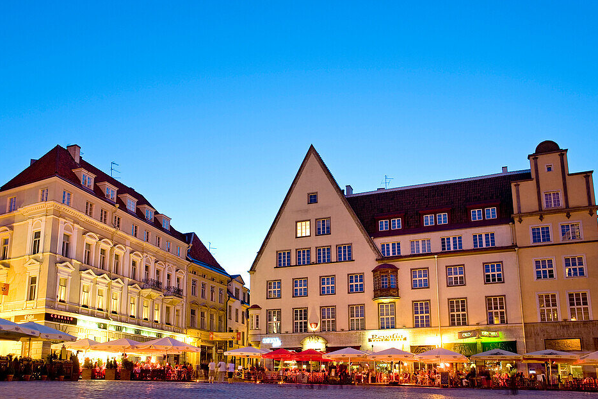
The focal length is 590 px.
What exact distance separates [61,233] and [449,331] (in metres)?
31.4

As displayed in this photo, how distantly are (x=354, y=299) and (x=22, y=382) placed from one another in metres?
30.1

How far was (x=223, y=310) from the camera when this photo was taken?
70.8 meters

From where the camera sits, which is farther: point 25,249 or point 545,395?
point 25,249

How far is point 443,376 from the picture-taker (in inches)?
1520

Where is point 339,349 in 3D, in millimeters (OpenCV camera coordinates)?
(3436, 12681, 50373)

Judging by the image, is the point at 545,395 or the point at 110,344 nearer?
the point at 545,395

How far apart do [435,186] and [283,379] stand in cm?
2345

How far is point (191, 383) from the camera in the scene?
33360mm

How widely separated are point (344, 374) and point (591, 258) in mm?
20621

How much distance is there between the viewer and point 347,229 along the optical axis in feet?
174

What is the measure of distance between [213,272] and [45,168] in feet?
86.1

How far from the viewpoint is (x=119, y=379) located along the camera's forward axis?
3634 centimetres

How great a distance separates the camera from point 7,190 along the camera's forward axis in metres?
47.9

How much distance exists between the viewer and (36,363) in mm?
31927

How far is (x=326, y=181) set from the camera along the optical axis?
55.1m

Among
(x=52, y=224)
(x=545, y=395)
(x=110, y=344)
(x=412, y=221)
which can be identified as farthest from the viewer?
(x=412, y=221)

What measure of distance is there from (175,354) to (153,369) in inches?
766

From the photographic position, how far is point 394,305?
163 feet

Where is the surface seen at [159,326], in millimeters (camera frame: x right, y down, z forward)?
(-13507, 12272, 56761)

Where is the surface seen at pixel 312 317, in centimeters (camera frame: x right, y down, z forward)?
(114, 1032, 5181)

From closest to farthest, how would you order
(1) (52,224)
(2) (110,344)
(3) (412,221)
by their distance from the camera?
(2) (110,344)
(1) (52,224)
(3) (412,221)
